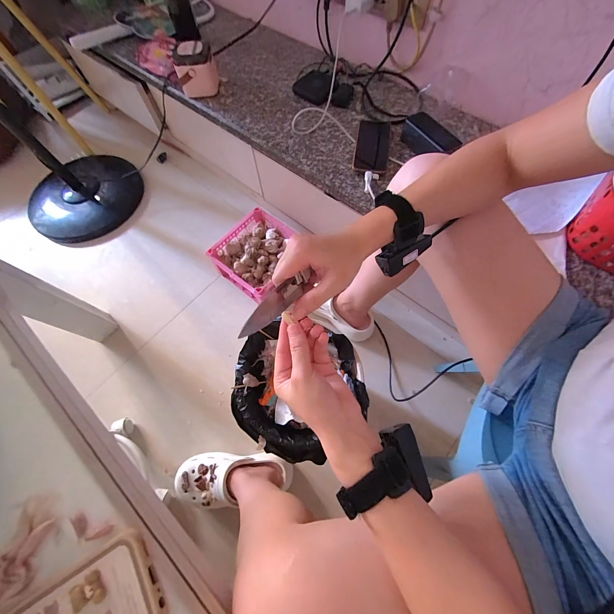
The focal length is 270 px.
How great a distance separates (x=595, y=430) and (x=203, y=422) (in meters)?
0.737

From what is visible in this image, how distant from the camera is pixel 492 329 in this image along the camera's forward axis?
370mm

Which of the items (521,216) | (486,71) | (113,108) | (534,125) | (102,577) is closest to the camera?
(102,577)

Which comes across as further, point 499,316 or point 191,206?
point 191,206

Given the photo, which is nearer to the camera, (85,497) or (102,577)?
(102,577)

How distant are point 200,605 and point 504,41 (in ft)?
3.310

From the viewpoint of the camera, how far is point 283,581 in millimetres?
222

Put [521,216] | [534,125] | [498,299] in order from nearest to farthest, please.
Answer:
1. [534,125]
2. [498,299]
3. [521,216]

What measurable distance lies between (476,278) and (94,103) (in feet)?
5.770

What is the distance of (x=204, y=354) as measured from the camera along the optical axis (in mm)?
788

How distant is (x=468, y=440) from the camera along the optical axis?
47.0cm

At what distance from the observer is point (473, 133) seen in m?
0.671

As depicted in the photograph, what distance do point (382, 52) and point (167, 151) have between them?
877mm

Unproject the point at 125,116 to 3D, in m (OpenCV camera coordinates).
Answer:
(-0.768, -0.804, 1.152)

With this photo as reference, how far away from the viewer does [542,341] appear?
0.348m

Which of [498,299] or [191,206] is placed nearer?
[498,299]

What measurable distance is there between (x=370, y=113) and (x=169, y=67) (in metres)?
0.588

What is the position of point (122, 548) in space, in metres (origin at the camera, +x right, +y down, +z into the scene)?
(-0.151, 0.197, 0.222)

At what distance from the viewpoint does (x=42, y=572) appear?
0.732 ft

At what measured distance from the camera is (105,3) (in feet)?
3.233

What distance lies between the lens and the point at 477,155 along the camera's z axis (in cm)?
30.2

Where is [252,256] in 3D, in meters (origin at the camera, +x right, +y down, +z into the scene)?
(-0.158, -0.148, 0.794)

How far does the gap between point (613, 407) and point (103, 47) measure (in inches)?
57.61
